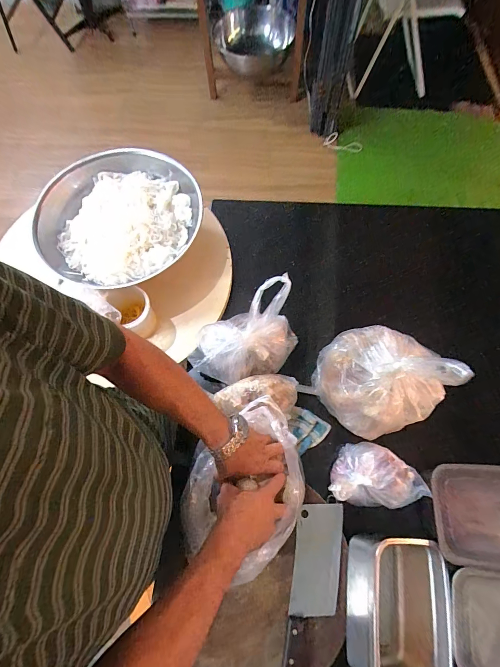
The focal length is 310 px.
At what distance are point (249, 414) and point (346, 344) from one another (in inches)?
9.85

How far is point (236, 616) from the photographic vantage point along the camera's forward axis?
20.76 inches

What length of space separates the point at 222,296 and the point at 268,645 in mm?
637

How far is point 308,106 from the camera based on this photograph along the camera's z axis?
72.14 inches

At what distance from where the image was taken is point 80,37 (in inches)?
60.90

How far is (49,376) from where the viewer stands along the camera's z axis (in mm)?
262

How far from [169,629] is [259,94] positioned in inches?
81.66

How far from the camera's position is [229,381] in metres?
0.644

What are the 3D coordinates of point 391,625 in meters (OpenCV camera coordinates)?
(0.242, 0.499, 0.535)

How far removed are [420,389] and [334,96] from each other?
1.985 meters

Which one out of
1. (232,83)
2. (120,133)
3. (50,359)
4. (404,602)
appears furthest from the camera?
(120,133)

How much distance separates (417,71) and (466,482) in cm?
213.5

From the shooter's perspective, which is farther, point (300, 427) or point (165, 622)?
point (300, 427)

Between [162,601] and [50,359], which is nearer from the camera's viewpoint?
[50,359]

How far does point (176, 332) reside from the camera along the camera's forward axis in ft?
2.322

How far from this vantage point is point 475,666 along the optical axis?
0.456 metres

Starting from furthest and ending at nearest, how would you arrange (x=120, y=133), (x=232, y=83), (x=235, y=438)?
(x=120, y=133) → (x=232, y=83) → (x=235, y=438)

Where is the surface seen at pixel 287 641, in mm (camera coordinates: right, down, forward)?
(61, 499, 507)

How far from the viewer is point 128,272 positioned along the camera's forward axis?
0.654 m

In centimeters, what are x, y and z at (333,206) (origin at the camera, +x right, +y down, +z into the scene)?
(22.4, -34.0, 84.1)

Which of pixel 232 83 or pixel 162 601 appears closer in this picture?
pixel 162 601

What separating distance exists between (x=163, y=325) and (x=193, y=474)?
12.67 inches

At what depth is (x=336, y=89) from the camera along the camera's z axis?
177.7 centimetres
